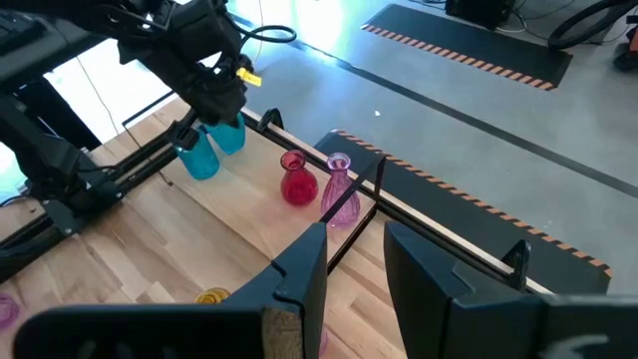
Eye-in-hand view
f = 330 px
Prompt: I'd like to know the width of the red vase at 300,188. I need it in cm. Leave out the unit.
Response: 6

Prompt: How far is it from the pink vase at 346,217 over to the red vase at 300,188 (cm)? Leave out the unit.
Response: 9

